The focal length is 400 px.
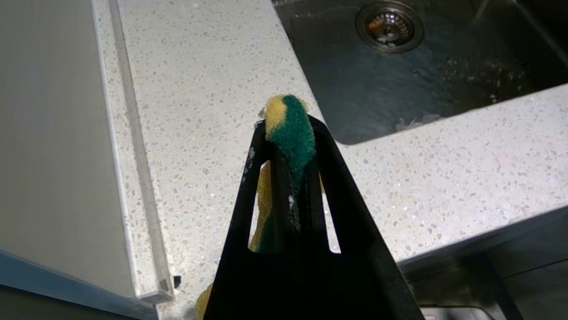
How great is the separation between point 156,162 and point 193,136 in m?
0.038

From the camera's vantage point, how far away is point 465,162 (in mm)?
339

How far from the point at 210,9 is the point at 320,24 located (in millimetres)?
331

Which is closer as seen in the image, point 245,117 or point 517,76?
point 245,117

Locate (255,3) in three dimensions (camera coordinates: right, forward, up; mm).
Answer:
(-30, 413, 164)

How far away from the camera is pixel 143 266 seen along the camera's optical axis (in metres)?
0.272

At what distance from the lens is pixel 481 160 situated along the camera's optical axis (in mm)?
340

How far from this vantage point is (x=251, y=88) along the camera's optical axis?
1.192 ft

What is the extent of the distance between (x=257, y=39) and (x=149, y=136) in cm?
14.3

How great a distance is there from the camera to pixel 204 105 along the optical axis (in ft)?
1.162

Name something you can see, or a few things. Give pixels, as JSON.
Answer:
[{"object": "green-and-yellow sponge", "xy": [289, 132]}]

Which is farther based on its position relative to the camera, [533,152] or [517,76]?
[517,76]

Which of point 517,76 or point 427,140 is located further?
point 517,76

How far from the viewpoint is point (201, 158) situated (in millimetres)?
331

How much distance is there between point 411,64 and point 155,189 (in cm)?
51.0

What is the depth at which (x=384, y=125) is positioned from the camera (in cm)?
61.9

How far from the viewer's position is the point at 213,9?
40.8 centimetres

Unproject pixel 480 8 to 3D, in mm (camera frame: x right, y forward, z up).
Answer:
(356, 741, 276)
